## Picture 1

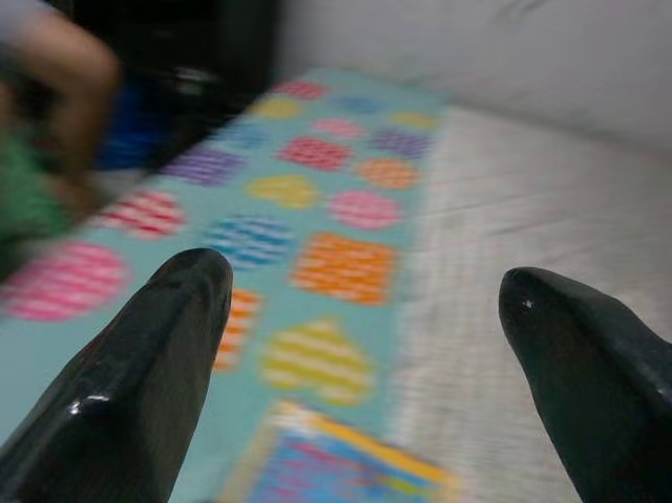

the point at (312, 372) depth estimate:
0.498 m
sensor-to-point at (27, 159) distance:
1.029 m
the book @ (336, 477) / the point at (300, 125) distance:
0.819 m
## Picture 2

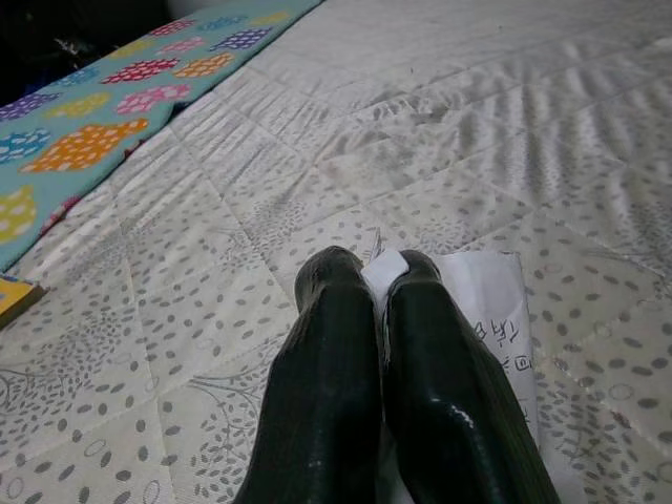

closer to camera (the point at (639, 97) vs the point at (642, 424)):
the point at (642, 424)
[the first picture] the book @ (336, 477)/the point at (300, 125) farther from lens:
the point at (300, 125)
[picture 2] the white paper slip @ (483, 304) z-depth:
0.110 m
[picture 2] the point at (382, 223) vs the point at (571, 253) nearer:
the point at (571, 253)
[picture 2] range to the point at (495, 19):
0.770 m
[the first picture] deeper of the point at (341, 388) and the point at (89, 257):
the point at (89, 257)
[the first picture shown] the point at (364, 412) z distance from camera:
0.469 m
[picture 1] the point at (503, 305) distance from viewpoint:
0.104 m
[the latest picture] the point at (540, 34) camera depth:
0.662 m
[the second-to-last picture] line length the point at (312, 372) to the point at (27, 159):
0.966 m
